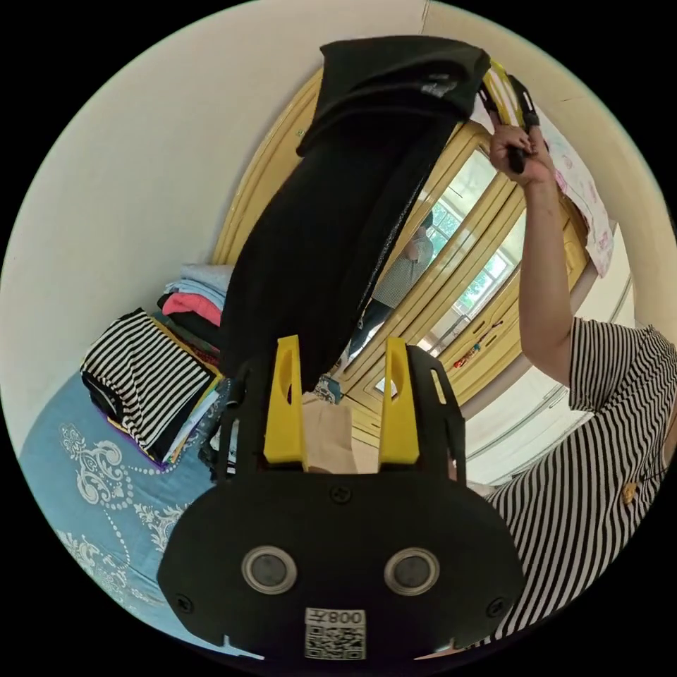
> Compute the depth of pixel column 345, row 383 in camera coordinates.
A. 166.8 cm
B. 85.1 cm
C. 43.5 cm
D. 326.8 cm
A.
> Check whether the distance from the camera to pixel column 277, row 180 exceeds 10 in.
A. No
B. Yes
B.
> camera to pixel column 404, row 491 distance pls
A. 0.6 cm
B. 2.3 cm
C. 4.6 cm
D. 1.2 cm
C.
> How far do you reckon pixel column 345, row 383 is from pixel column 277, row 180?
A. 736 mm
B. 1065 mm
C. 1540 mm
C.
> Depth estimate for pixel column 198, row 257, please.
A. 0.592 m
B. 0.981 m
B.
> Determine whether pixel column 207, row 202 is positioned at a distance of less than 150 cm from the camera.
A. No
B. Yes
B.
